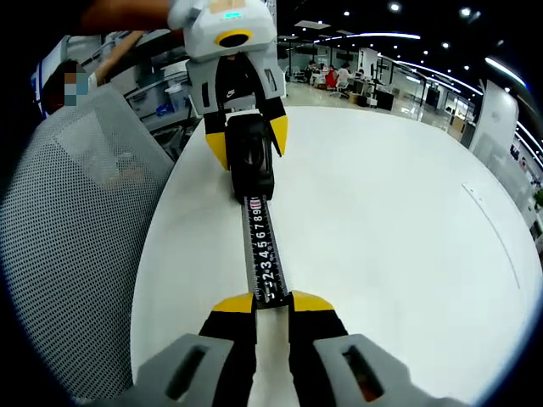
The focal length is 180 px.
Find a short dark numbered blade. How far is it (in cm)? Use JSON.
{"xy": [270, 290], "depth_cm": 11.5}
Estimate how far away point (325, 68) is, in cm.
400.0
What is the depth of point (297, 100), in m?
3.258
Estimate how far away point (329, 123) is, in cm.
39.7
